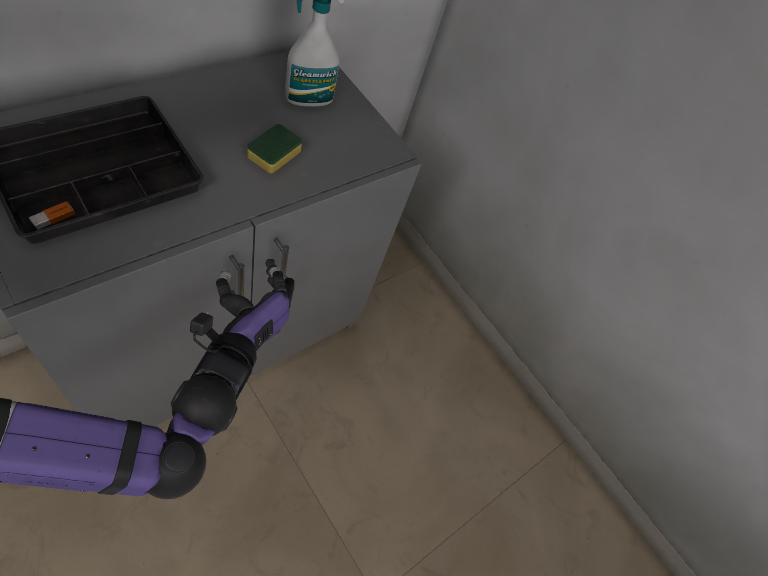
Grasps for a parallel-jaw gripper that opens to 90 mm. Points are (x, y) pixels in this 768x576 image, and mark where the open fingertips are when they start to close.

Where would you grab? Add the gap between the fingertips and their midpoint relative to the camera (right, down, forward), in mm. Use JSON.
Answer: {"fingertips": [[243, 151], [279, 174]], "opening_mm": 86, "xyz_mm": [-238, -243, 1030]}

